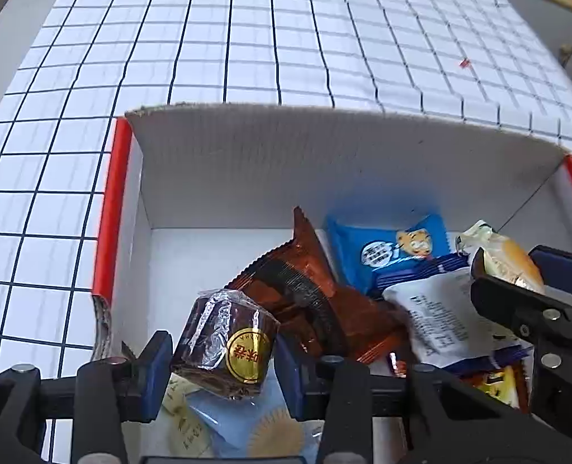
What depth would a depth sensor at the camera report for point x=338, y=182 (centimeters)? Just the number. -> 24.8
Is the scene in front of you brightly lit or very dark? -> It is brightly lit.
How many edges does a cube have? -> Twelve edges
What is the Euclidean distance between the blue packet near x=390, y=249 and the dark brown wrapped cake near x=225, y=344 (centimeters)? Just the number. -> 14.4
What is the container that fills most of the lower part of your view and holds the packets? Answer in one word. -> Box
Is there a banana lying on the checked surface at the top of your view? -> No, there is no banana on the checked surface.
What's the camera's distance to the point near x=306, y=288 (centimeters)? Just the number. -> 20.5
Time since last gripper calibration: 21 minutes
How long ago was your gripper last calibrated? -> 21 minutes ago
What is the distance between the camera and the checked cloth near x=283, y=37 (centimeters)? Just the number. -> 40.3
